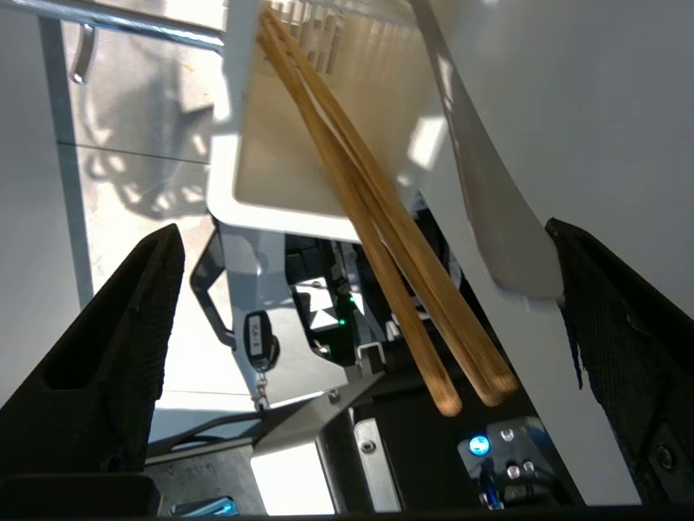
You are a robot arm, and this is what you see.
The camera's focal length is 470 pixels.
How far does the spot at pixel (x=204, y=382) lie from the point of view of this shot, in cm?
116.6 centimeters
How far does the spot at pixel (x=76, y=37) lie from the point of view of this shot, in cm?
68.0 centimeters
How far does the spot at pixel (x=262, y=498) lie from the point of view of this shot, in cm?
36.8 centimeters
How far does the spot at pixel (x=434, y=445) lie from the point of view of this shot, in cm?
35.8 centimeters
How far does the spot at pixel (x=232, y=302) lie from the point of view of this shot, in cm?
69.5 centimeters
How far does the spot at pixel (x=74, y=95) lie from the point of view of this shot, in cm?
71.9 centimeters
